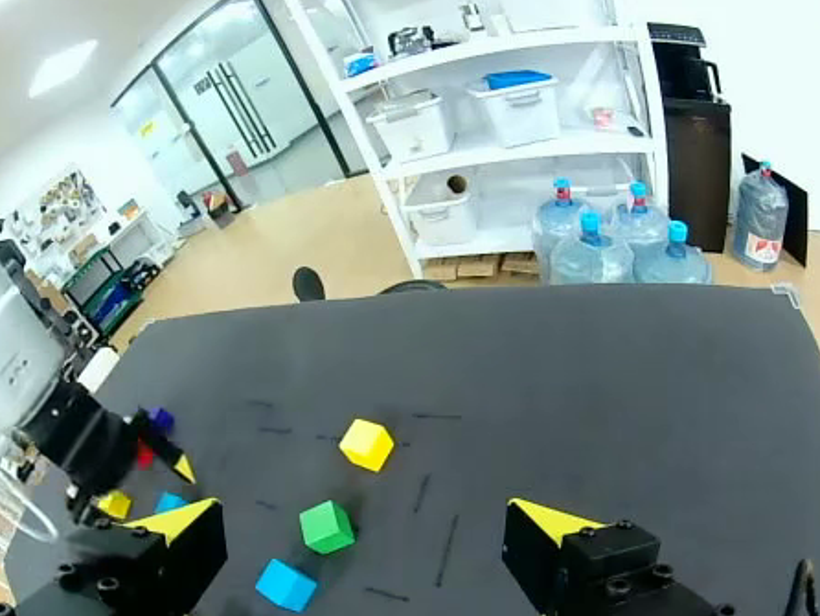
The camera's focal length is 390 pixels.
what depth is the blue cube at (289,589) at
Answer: 9.7 inches
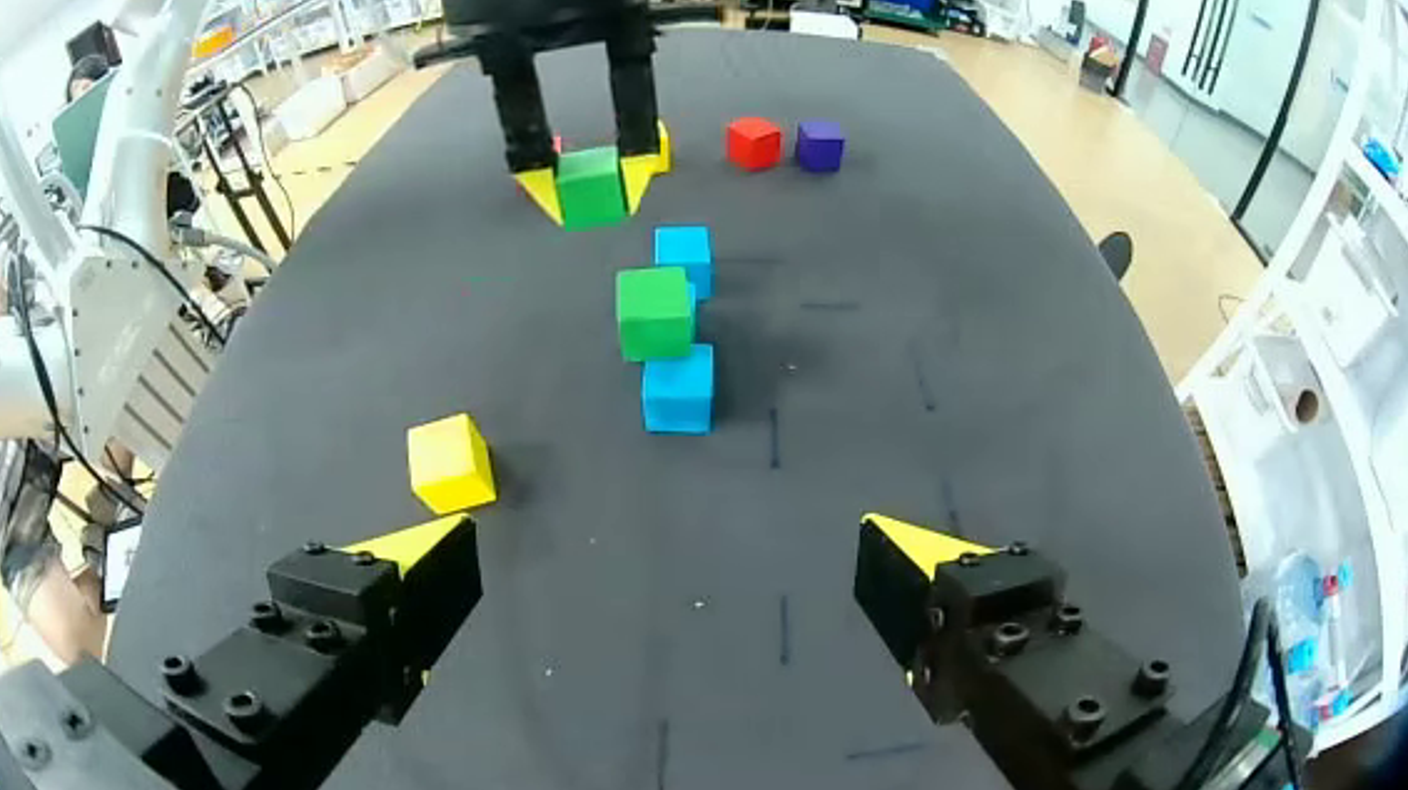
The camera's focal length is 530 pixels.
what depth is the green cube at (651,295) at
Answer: 8.7 inches
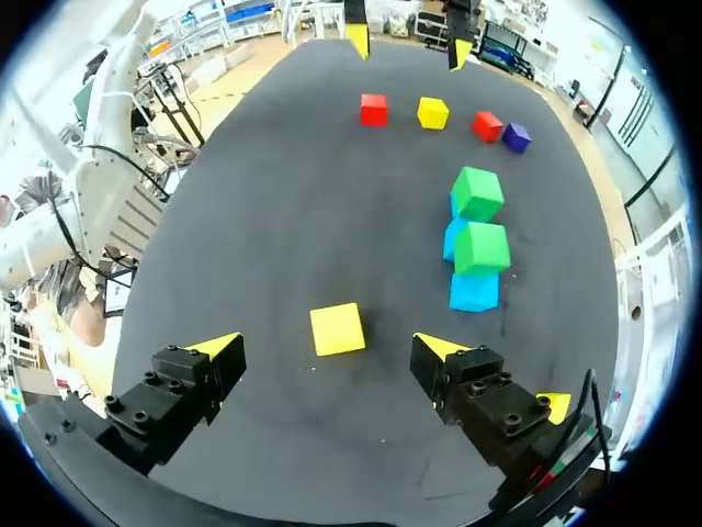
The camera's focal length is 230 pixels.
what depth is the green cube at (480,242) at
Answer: 4.9 inches
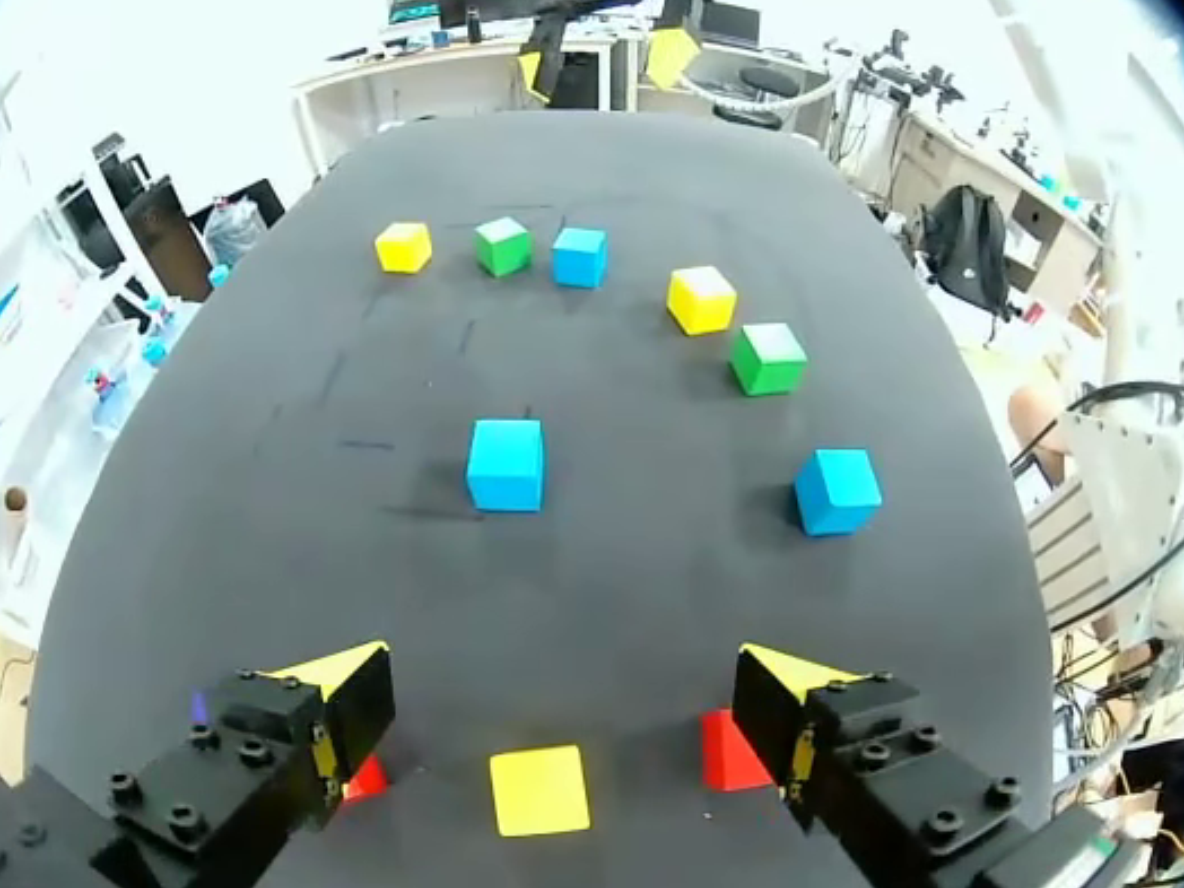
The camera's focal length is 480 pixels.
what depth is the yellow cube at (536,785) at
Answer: 5.3 inches
